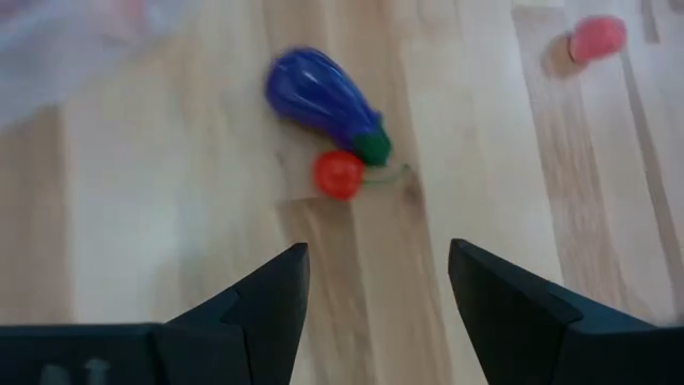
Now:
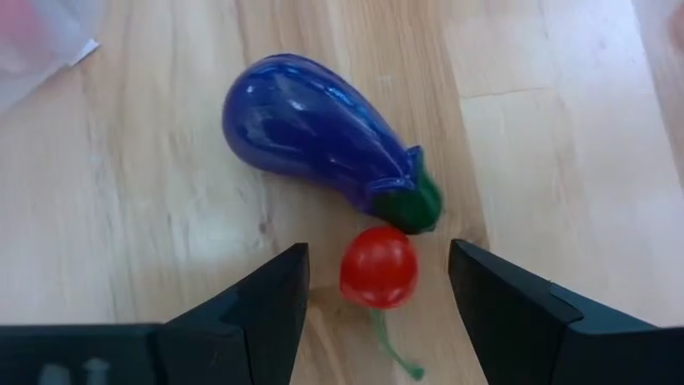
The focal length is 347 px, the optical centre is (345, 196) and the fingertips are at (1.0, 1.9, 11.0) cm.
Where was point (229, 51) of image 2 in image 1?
[259, 39]
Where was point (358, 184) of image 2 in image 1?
[341, 128]
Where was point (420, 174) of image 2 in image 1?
[379, 127]
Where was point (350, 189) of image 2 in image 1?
[337, 131]
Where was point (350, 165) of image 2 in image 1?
[339, 117]
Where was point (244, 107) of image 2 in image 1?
[277, 77]
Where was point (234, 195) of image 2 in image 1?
[261, 133]
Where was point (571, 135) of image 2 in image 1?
[475, 122]
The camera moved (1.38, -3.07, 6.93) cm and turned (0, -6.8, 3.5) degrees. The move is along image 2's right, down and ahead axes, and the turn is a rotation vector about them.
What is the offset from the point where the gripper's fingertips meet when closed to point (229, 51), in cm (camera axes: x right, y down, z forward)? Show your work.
In image 1: (259, 39)
Lens distortion: small
Corrected for the turn = (259, 39) rotated by (0, 6.8, -3.5) degrees = (293, 47)
Parallax in x = 293 - 229 = 64 px
Pixels from centre = 293 - 345 = -52 px
Depth = (focal length * move right - pixels from centre * move ahead) / parallax = (347 * 1.38 - (-52) * 6.93) / 64 = (478.86 - (-360.36)) / 64 = 839.22 / 64 = 13.1 cm
Right of the camera = (x - centre x) * depth / focal length = (229 - 345) * 13.1 / 347 = -4.4 cm
Down from the camera = (y - centre y) * depth / focal length = (51 - 196) * 13.1 / 347 = -5.5 cm
From the fingertips = (right, down, depth) - fingertips = (-4.4, -5.5, 13.1) - (1.0, 1.9, 11.0) = (-5.4, -7.4, 2.1) cm
Between the fingers? no
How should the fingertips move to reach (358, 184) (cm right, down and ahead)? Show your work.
In image 1: (341, 128)
Lens distortion: small
Corrected for the turn = (341, 128) rotated by (0, 6.8, -3.5) degrees = (378, 127)
Parallax in y = 127 - 184 = -57 px
Pixels from centre = 127 - 196 = -69 px
Depth = (focal length * move down - pixels from centre * move ahead) / parallax = (347 * (-3.07) - (-69) * 6.93) / (-57) = (-1065.29 - (-478.17)) / (-57) = -587.12 / (-57) = 10.3 cm
Right of the camera = (x - centre x) * depth / focal length = (358 - 345) * 10.3 / 347 = 0.4 cm
Down from the camera = (y - centre y) * depth / focal length = (184 - 196) * 10.3 / 347 = -0.4 cm
From the fingertips = (right, down, depth) - fingertips = (0.4, -0.4, 10.3) - (1.0, 1.9, 11.0) = (-0.6, -2.3, -0.7) cm
Between the fingers? no
